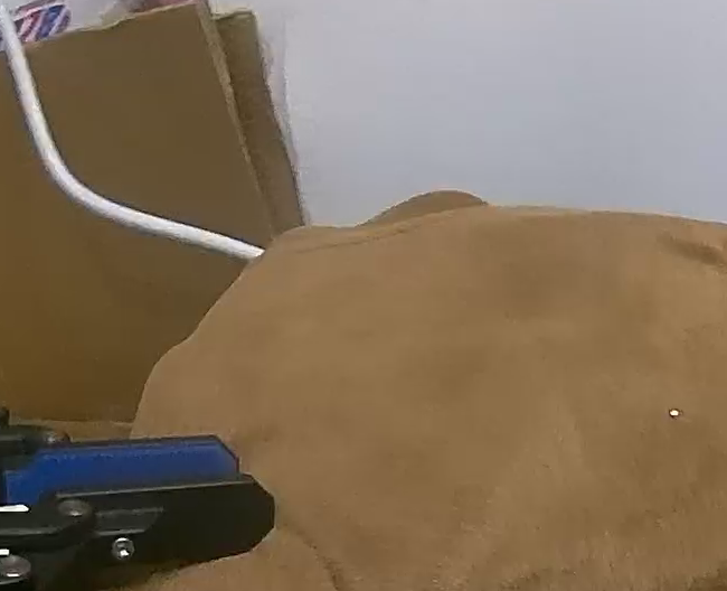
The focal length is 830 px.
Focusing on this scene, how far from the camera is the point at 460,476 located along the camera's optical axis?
0.175 m

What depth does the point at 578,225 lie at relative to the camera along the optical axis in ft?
0.796

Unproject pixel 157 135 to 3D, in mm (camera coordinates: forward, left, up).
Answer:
(325, 84, 65)

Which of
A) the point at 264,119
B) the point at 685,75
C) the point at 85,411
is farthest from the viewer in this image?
the point at 85,411

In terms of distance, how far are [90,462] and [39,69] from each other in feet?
0.696

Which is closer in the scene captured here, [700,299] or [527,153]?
[700,299]

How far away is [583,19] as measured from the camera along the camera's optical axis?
27.5 centimetres

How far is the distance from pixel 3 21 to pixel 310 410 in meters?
0.240

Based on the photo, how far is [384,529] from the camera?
16.8 centimetres

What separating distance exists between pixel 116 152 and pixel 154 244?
0.150 ft

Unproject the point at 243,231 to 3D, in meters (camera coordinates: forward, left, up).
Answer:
(0.339, 0.049, 0.027)

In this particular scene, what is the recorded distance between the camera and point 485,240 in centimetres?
24.7

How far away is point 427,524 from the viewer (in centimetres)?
16.6

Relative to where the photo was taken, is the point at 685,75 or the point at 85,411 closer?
the point at 685,75

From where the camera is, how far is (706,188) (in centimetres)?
29.5

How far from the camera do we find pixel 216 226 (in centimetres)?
34.1

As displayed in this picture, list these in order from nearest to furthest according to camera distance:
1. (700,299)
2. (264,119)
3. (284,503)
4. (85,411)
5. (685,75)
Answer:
1. (284,503)
2. (700,299)
3. (685,75)
4. (264,119)
5. (85,411)

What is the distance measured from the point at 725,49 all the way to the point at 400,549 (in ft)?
0.688

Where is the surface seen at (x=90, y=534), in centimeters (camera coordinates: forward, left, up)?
(14.9, 5.4, -4.3)

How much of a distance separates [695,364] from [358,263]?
0.349 feet

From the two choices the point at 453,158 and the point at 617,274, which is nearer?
the point at 617,274

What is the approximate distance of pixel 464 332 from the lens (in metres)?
0.214

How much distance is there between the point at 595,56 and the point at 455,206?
75 millimetres
